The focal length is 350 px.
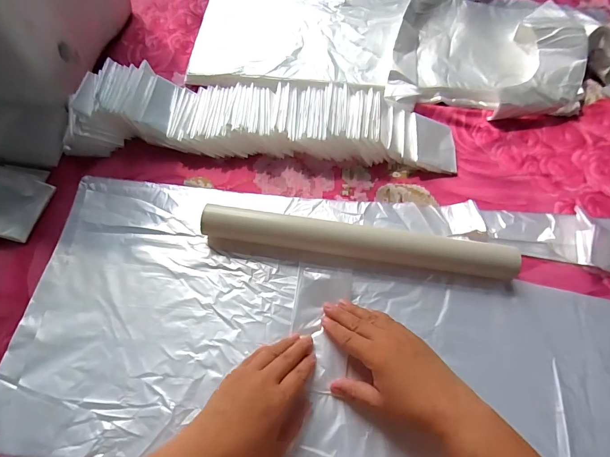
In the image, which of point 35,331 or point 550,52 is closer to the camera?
point 35,331

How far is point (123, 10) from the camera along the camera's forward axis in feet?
1.885

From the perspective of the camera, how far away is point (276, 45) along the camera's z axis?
0.566 metres

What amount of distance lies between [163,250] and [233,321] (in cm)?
12.5

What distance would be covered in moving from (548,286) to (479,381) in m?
0.142

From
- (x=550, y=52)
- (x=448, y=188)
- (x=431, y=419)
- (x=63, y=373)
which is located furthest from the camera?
(x=550, y=52)

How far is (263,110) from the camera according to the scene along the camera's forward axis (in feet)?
1.527

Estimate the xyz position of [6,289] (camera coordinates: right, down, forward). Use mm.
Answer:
(-345, 71, 378)

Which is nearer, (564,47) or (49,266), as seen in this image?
(49,266)

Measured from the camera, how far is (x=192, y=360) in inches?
14.25

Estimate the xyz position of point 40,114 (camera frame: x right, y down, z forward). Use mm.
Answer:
(-372, -160, 462)

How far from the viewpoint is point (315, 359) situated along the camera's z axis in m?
0.363

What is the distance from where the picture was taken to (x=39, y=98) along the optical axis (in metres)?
0.449

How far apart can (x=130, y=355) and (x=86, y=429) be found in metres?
0.074

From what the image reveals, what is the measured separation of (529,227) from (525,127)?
171mm

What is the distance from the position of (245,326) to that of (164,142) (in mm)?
272

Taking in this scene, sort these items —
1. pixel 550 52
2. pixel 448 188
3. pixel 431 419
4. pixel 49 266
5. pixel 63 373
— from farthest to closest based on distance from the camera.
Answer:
pixel 550 52
pixel 448 188
pixel 49 266
pixel 63 373
pixel 431 419

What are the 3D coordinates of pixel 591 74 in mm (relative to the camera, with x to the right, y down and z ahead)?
(428, -231, 561)

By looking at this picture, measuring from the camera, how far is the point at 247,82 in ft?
1.606

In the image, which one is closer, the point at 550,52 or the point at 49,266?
the point at 49,266

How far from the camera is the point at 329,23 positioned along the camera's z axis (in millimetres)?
590

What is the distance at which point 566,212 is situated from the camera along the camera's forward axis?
46.7 centimetres

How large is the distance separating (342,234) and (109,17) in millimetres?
514
